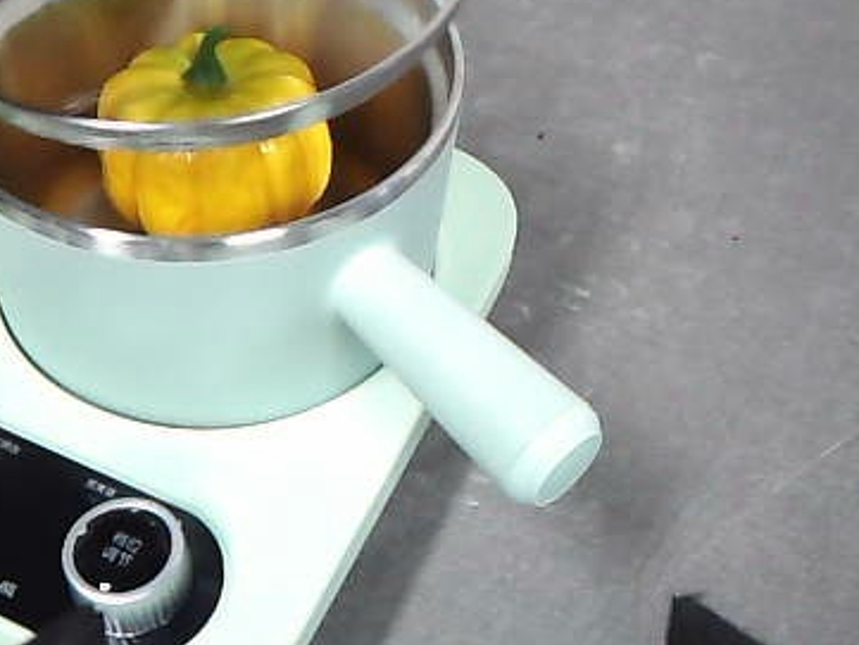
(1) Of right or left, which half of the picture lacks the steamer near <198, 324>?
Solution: right
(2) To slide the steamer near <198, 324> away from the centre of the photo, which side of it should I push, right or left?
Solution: right
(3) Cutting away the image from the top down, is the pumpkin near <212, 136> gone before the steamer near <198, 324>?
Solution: yes
